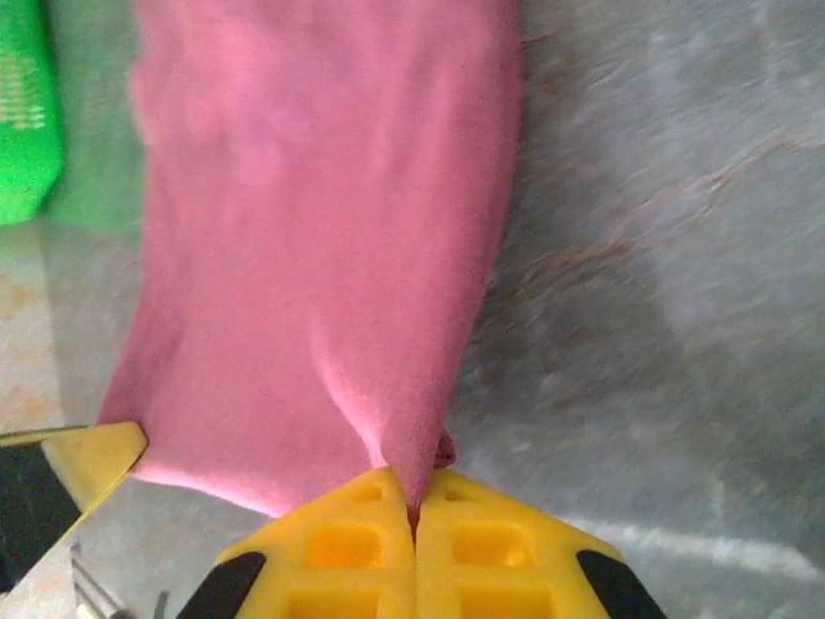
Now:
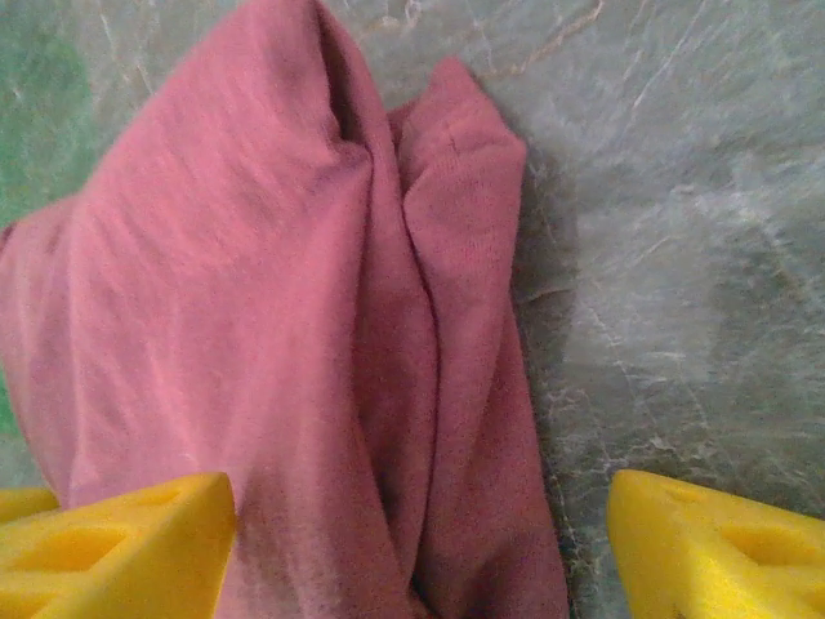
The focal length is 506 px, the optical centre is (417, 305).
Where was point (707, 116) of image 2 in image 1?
out of view
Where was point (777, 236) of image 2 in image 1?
out of view
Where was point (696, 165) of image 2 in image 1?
out of view
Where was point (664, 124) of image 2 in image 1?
out of view
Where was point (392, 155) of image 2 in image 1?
out of view
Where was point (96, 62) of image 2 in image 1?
out of view
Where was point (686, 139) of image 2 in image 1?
out of view
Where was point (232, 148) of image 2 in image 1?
out of view
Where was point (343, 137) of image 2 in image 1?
out of view
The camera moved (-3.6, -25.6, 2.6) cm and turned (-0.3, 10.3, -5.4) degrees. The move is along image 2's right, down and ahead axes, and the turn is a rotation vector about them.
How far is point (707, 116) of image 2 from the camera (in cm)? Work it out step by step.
In image 1: out of view, so can't triangulate
Estimated depth ≈ 8.6 cm
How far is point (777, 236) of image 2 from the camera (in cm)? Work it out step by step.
In image 1: out of view, so can't triangulate
Estimated depth ≈ 8.1 cm
